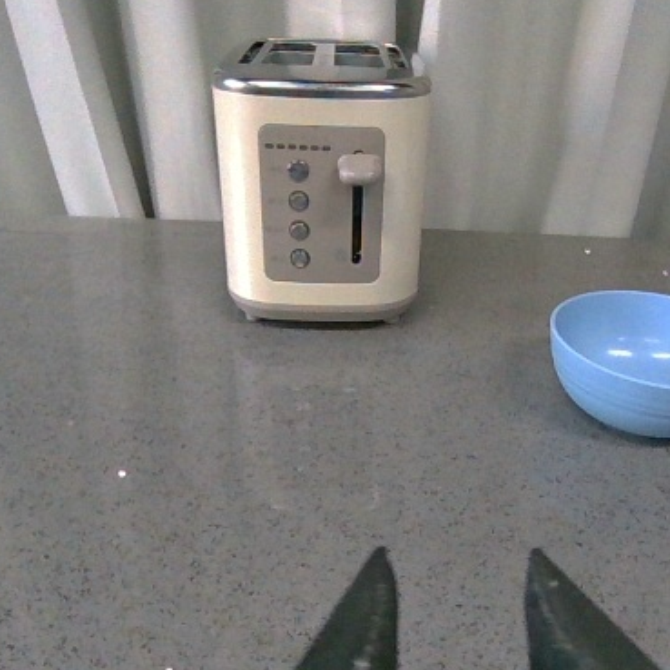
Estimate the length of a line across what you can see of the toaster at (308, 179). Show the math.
True size ≈ 14.4 cm
Endpoints: (220, 179), (423, 179)
Size in pixels = 423 − 220 = 203 px
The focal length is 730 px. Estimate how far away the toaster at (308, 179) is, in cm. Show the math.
Distance from the camera = focal length × true size / size in pixels = 730 × 14.4 / 203 = 51.8 cm
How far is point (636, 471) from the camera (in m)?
0.43
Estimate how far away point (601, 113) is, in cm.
71.0
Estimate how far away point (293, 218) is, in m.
0.51
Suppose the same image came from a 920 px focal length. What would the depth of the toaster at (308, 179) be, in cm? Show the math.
Distance from the camera = focal length × true size / size in pixels = 920 × 14.4 / 203 = 65.3 cm
